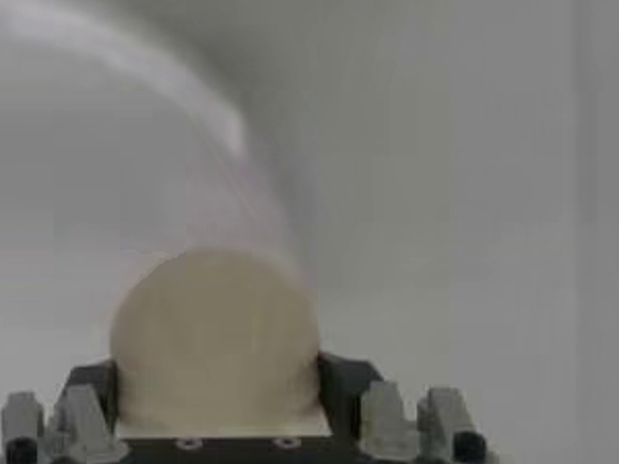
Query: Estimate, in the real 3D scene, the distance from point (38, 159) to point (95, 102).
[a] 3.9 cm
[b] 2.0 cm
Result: a
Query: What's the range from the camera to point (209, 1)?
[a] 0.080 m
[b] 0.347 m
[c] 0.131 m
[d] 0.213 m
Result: b
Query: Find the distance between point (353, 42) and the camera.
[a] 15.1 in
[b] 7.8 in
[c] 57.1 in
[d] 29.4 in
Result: a
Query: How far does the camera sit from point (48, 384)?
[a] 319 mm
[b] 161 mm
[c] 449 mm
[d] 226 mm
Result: a
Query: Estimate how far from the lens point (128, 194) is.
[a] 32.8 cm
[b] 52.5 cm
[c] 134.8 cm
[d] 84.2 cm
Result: a
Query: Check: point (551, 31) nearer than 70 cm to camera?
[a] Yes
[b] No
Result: a
